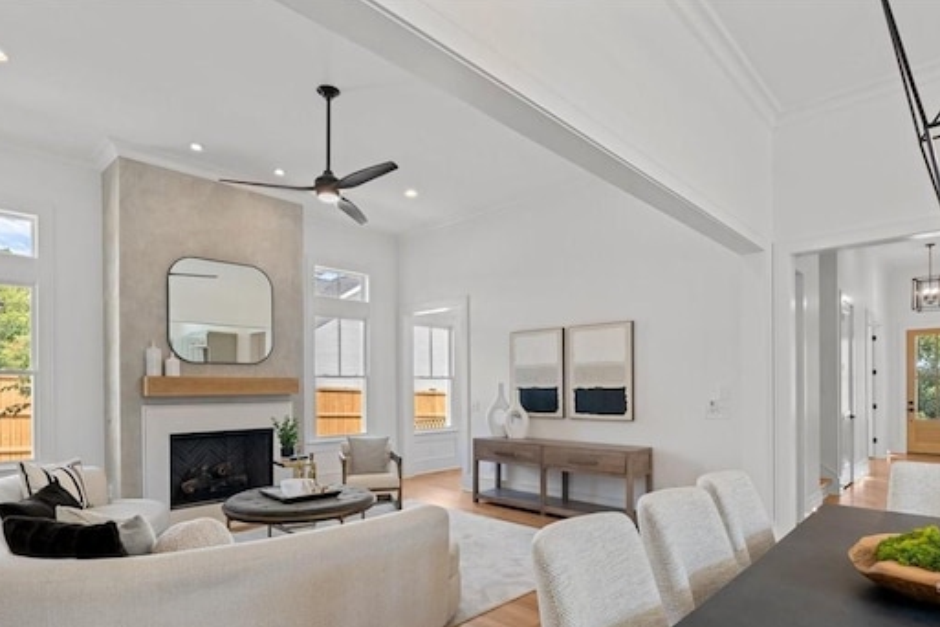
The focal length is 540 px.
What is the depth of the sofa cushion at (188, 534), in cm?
227.1
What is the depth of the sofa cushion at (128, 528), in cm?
219.3
